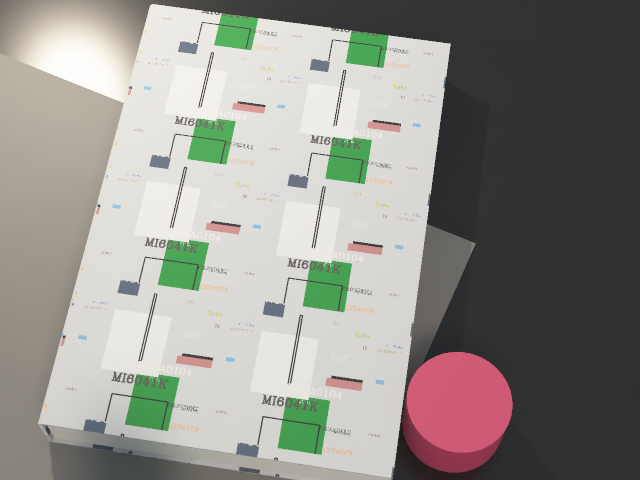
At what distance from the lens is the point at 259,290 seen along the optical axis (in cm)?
61.6

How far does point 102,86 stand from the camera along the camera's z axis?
2.309 feet

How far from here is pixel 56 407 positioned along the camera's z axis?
58.8 cm

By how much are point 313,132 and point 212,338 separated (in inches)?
4.99

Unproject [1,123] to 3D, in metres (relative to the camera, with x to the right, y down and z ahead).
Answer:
(-0.177, -0.065, 0.691)

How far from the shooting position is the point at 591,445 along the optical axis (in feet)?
2.010

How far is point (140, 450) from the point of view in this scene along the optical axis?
0.606 meters

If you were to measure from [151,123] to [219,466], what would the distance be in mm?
184

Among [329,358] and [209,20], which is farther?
[209,20]

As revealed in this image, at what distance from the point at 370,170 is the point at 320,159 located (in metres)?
0.027

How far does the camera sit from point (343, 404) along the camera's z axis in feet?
1.935

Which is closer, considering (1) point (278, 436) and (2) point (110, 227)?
(1) point (278, 436)

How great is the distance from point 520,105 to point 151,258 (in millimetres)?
228

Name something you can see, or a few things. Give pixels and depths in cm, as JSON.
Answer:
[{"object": "cylinder", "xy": [456, 411], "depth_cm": 58.5}]

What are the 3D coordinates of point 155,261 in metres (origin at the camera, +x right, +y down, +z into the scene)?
(-0.082, 0.011, 0.622)

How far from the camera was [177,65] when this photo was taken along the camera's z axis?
0.675m

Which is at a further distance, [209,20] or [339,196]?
[209,20]

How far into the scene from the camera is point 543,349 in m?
0.635
